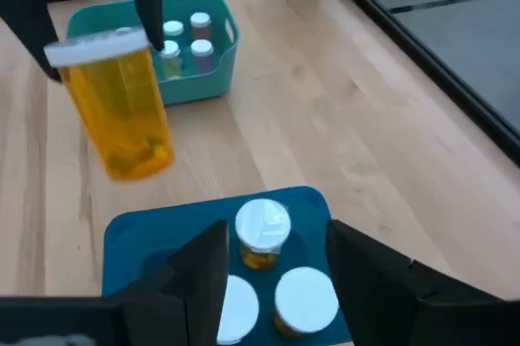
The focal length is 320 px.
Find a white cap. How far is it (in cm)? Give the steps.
Pixel: (262, 218)
Edges: (239, 209), (286, 240)
Size in pixels = sqrt((286 - 239)**2 + (240 - 209)**2) = 56 px
True size ~ 4.5 cm
Depth = focal length * true size / size in pixels = 320 * 4.5 / 56 = 25.7 cm
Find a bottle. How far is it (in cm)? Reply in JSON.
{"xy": [102, 60], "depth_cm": 12.5}
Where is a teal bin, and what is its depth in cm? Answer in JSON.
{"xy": [98, 19], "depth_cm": 42.2}
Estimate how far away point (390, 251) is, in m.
0.08
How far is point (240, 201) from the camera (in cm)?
27.4
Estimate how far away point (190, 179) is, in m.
0.36
